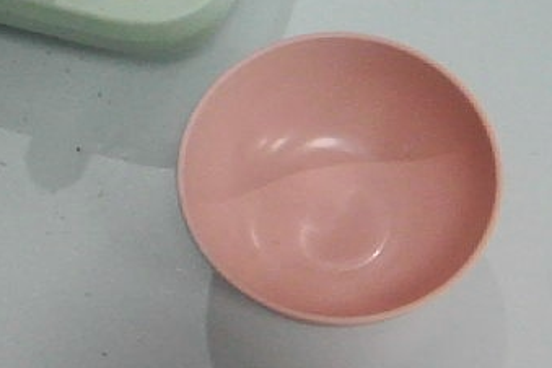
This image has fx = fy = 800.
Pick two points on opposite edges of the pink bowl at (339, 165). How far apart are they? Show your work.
Physical size ≈ 13.4 cm
Opposite edges: (178, 179), (499, 179)
Size in pixels = 499 − 178 = 321 px
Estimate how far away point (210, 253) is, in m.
0.328
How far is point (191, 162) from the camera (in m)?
0.340
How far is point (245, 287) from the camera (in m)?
0.312
